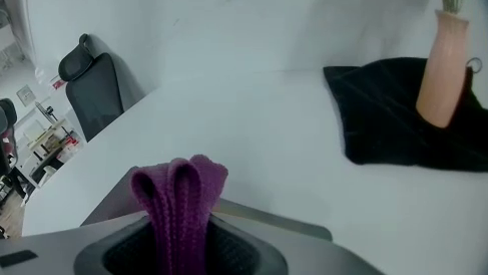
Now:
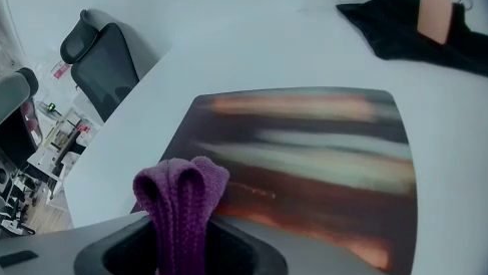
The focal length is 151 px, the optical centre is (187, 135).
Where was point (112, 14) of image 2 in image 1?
[108, 44]
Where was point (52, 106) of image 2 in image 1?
[50, 110]
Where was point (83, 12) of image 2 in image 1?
[83, 36]
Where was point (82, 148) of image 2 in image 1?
[60, 164]
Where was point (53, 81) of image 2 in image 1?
[51, 90]
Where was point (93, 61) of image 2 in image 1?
[86, 84]
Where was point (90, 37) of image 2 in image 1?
[86, 62]
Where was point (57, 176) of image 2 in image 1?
[37, 182]
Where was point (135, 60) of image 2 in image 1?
[122, 93]
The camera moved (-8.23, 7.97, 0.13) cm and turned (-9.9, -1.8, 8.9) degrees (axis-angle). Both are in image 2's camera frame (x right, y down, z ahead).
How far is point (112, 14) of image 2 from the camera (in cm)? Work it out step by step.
Match in image 1: (108, 44)
Lens distortion: too large to triangulate
Depth ~ 51.5 cm
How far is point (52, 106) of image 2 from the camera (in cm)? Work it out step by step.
Match in image 1: (50, 110)
Lens distortion: too large to triangulate
Depth ~ 278.1 cm
